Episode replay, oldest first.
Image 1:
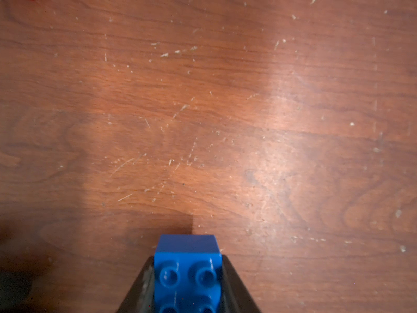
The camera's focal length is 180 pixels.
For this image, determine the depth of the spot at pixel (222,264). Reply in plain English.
The camera is 84 millimeters from the spot at pixel (222,264).
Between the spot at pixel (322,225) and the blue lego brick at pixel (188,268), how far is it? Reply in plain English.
106 millimeters or so.
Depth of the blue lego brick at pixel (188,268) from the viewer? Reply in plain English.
Estimated at 78 millimeters.
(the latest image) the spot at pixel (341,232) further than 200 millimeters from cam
No
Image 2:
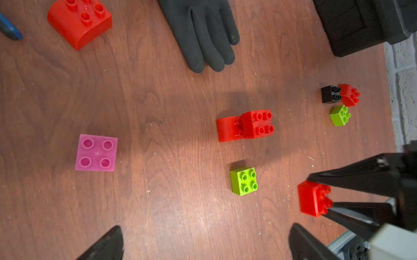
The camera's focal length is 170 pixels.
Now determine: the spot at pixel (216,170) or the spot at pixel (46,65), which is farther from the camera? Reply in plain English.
The spot at pixel (216,170), it's more distant.
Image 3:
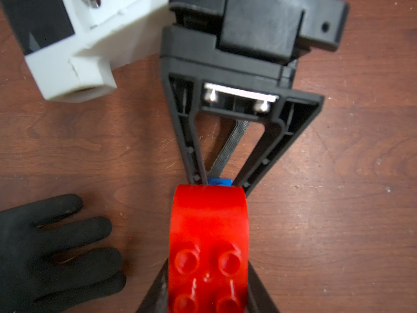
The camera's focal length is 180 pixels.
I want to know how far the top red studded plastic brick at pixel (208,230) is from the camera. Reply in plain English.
Approximately 72 millimeters.
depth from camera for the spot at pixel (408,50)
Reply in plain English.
About 162 millimeters from the camera.
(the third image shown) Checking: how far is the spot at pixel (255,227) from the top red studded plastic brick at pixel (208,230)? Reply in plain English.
Approximately 108 millimeters.
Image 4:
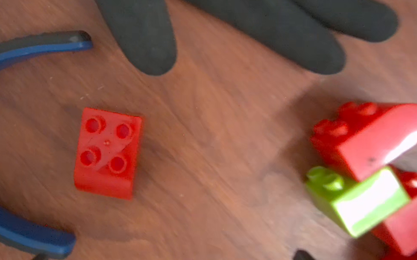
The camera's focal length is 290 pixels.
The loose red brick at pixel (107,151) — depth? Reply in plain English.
The depth is 152 millimeters.
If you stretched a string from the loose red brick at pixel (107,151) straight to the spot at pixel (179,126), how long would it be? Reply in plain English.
It's about 44 millimeters.
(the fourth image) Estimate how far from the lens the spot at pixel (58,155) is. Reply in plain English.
167 millimeters from the camera.
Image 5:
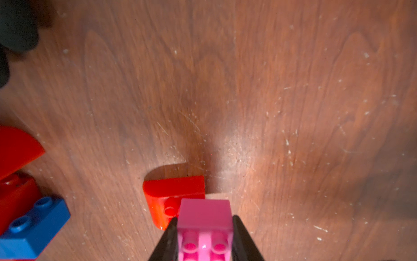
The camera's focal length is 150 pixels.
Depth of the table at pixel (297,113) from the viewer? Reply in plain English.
The table at pixel (297,113) sits about 106 millimeters away.
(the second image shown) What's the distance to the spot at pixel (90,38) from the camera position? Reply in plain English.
Approximately 178 millimeters.
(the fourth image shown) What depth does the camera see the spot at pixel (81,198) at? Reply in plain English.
I'd say 171 millimeters.
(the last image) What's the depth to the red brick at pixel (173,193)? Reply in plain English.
104 millimeters or so.
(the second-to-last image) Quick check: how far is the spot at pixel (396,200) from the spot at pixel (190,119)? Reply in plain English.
Around 107 millimeters.
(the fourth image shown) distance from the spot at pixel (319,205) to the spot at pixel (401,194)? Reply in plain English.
38 millimeters
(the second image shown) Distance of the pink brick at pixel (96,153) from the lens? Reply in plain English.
I'd say 162 millimeters.
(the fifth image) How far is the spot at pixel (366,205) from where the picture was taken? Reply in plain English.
I'd estimate 142 millimeters.
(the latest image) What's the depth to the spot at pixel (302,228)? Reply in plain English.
I'd say 152 millimeters.
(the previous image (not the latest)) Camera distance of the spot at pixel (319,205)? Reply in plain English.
Around 174 millimeters.
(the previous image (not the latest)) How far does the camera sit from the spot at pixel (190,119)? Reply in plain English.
172 millimeters, roughly.
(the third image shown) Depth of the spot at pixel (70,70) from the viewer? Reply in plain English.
It's roughly 93 millimeters from the lens.
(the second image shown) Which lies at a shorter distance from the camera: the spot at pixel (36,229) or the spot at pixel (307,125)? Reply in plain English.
Pretty sure it's the spot at pixel (36,229).
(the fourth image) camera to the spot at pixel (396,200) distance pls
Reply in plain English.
About 152 millimeters from the camera.
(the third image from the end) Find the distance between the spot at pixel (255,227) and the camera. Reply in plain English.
163 millimeters.
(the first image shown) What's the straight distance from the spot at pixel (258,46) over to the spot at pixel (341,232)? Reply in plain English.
I'd say 135 millimeters.
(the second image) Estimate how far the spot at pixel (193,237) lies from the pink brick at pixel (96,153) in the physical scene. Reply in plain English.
I get 155 millimeters.
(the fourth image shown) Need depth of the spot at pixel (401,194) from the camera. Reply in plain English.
The depth is 152 millimeters.
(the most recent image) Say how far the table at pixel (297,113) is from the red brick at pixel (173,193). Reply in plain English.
About 101 millimeters.
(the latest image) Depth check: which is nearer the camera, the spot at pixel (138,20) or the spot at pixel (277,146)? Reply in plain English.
The spot at pixel (138,20) is closest.
